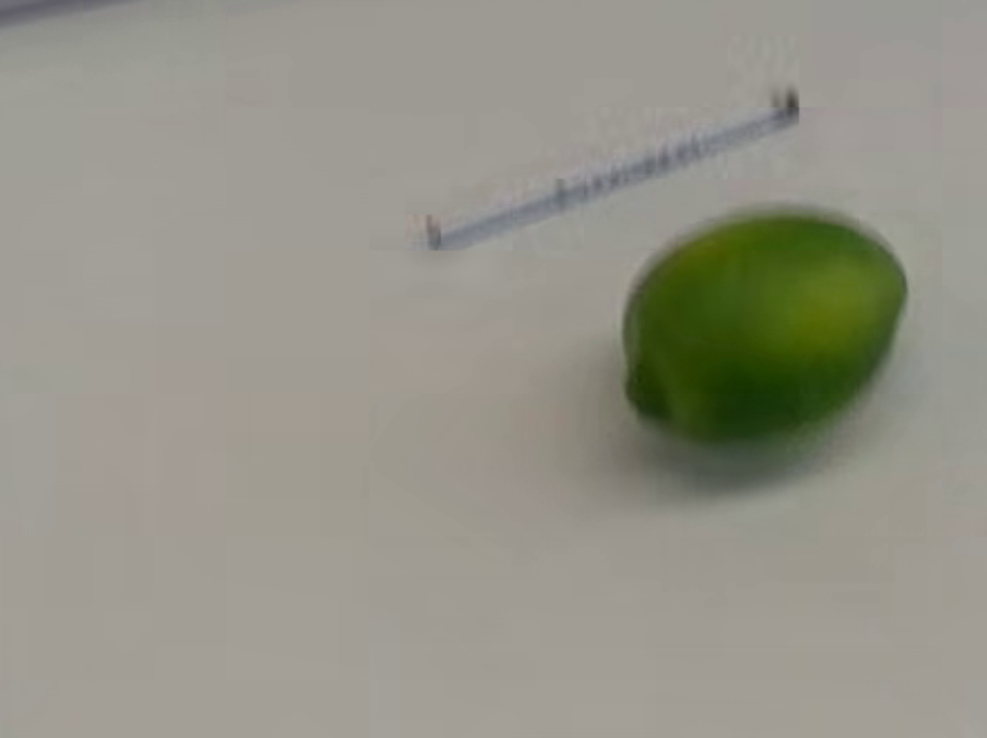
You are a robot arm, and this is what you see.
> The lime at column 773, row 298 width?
7.6 cm
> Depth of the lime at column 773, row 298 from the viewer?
39.8 cm
